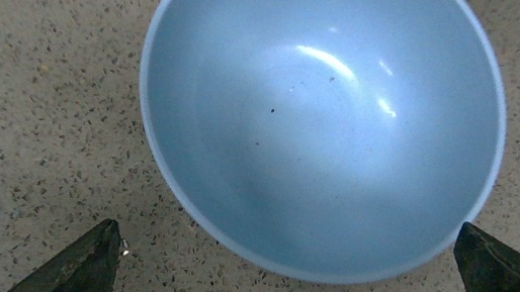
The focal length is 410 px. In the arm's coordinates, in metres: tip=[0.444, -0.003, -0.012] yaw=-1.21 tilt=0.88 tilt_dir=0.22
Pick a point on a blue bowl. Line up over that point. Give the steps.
Blue bowl: at (323, 93)
Going straight down, the gripper lands at: (259, 258)
Offset right in the picture ≈ 0.042 m
Offset up in the picture ≈ 0.086 m
Picture right, in the arm's axes = (cos(yaw), sin(yaw)) = (cos(-1.21), sin(-1.21)) = (0.353, -0.936)
Picture up, in the arm's axes = (-sin(yaw), cos(yaw)) = (0.936, 0.353)
Move = offset right × picture right + offset up × picture up = 0.042 × (0.353, -0.936) + 0.086 × (0.936, 0.353) = (0.095, -0.009) m
New position = tip + move = (0.444, -0.003) + (0.095, -0.009) = (0.539, -0.012) m
Length of the move = √(0.095² + (-0.009)²) = 0.095 m
Already lined up (within 0.02 m)? 0.095 ≥ 0.02, so no
